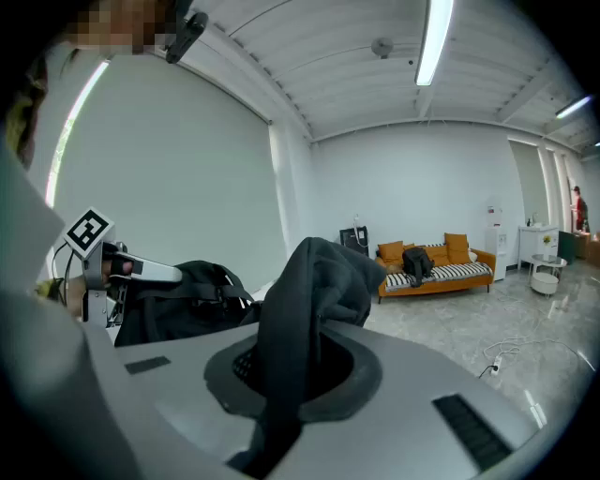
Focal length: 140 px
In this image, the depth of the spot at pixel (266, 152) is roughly 1.40 meters.
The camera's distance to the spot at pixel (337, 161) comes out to 2.12 meters.
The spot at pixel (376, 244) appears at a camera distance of 2.05 meters.
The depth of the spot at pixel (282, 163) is 1.47 meters.
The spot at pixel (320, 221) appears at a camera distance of 2.22 meters.
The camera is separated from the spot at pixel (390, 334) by 1.09 meters.
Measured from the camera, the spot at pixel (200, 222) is 0.76 meters away.
